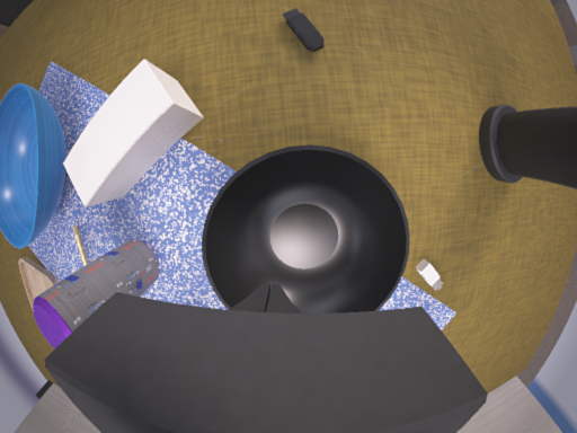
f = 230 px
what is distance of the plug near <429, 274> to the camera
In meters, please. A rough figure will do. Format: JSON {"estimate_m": 0.20}
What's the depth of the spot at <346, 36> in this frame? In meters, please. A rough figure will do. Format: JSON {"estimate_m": 0.16}
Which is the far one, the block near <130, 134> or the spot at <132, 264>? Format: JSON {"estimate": "spot at <132, 264>"}
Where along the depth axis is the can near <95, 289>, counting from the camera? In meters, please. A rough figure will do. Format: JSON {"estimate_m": 0.12}
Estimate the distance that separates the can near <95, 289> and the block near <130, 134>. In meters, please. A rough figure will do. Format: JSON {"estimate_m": 0.11}
